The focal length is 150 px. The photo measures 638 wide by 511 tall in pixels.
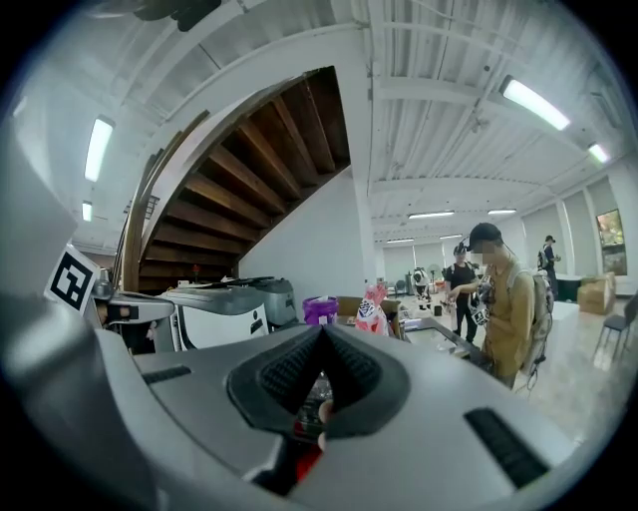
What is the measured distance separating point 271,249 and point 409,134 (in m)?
2.162

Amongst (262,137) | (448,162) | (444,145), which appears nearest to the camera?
(262,137)

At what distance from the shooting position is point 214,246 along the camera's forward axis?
1.469m

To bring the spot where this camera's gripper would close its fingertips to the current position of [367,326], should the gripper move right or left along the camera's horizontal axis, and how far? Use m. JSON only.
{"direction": "right", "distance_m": 0.163}

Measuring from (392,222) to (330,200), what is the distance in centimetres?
251.6

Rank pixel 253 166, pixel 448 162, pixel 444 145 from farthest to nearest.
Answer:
1. pixel 448 162
2. pixel 444 145
3. pixel 253 166

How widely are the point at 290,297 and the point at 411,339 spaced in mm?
1174

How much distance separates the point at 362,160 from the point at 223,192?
4.802ft

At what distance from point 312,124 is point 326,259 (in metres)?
1.362

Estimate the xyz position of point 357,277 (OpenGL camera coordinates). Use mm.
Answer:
(363, -284, -1649)

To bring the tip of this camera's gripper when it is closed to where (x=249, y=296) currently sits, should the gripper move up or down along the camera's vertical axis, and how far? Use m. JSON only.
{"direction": "down", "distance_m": 0.203}

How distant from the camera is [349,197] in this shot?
1.773 meters

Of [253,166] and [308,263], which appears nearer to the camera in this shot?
[253,166]

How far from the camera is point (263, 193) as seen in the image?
1.374m

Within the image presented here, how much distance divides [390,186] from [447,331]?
7.190 feet

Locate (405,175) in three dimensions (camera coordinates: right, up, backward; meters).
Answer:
(1.300, 1.258, -2.110)

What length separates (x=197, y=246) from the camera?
125.3cm

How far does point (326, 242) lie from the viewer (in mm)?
1746

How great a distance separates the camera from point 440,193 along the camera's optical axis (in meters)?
2.433

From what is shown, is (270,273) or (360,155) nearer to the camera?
(360,155)

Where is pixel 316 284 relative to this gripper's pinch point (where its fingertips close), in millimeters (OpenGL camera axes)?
(-91, -319, -1595)

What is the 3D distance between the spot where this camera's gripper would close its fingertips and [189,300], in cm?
81.1

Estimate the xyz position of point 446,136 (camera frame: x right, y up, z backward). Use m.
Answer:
(1.426, 1.373, -1.201)

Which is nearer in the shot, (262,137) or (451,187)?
(262,137)

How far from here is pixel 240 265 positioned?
1936 mm

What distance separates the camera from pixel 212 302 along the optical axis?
0.592 m

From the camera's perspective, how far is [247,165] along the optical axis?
3.635 ft
